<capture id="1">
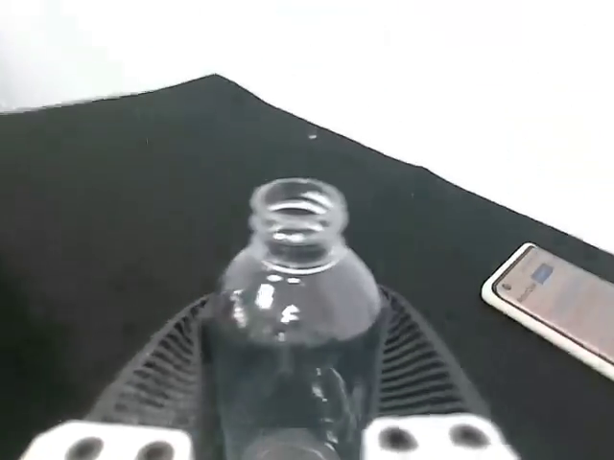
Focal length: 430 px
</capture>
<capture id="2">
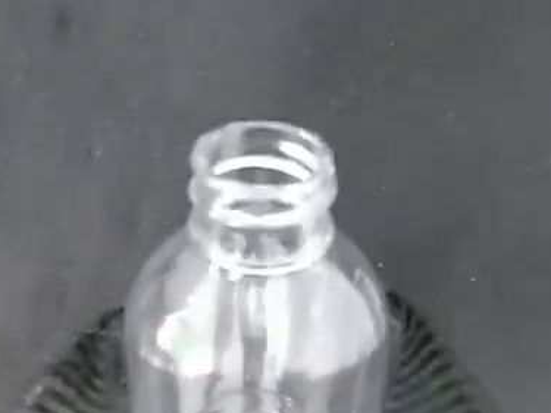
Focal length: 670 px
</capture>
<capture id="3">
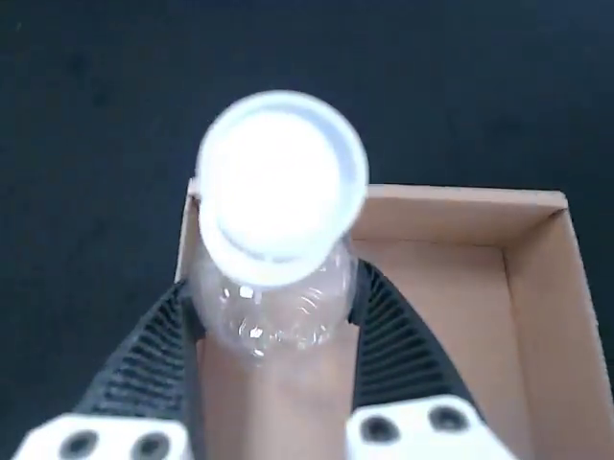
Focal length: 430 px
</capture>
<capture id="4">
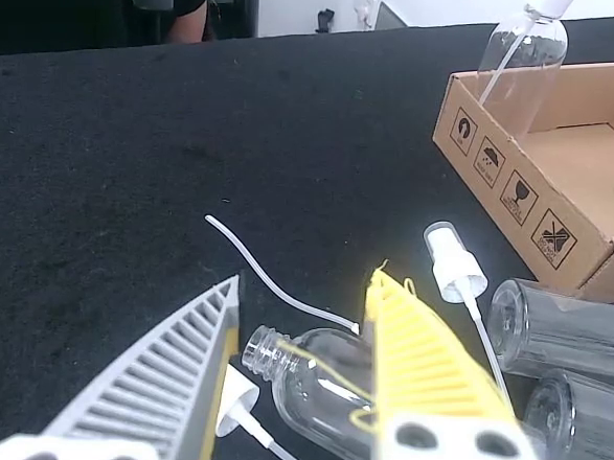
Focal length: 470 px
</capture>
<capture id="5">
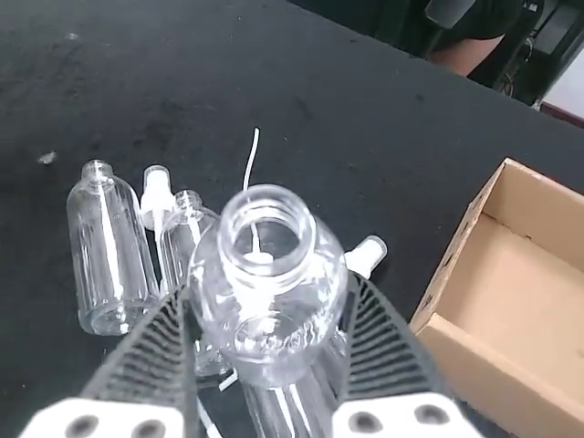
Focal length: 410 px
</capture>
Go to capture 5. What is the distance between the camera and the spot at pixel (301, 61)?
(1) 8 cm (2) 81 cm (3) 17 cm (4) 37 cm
(4)

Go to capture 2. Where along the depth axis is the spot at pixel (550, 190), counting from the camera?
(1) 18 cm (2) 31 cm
(1)

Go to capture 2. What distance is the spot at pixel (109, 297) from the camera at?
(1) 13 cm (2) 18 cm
(2)

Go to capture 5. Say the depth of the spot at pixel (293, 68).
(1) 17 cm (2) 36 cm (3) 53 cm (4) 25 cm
(2)

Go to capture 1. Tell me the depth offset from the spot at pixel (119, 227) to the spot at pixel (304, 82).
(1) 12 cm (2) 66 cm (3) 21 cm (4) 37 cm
(3)

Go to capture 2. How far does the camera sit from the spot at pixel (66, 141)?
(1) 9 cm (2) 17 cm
(2)

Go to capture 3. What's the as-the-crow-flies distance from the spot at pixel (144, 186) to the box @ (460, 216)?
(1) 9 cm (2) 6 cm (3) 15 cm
(3)

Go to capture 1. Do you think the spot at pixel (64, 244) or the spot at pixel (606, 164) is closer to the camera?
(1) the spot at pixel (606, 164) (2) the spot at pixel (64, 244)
(2)

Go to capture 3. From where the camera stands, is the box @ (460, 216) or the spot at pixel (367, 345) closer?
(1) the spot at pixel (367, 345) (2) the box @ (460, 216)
(1)

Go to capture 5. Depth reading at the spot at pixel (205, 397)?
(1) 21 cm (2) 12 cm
(1)

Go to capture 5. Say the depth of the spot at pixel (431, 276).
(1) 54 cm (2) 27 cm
(2)

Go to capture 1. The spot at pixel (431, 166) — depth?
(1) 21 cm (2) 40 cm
(2)

